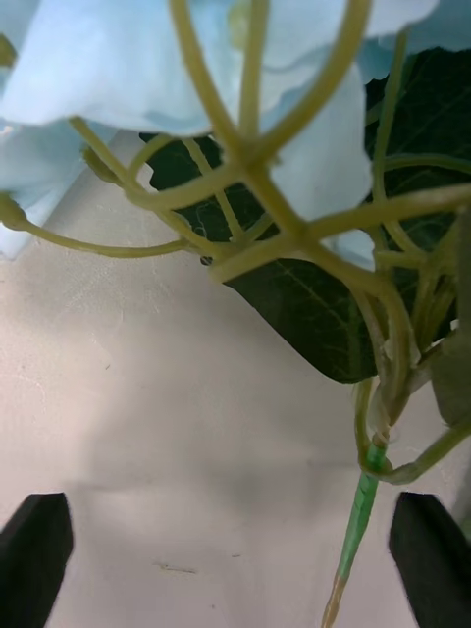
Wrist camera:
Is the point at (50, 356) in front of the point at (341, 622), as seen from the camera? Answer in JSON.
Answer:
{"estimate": true}
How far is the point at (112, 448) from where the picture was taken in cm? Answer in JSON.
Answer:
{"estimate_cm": 11.4}
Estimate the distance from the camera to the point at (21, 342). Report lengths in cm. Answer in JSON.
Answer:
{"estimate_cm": 10.5}
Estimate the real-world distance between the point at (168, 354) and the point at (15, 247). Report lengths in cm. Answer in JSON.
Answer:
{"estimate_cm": 4.7}
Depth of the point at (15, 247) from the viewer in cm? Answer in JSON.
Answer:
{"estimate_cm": 9.6}
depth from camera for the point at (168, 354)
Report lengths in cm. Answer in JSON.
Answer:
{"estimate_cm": 10.6}
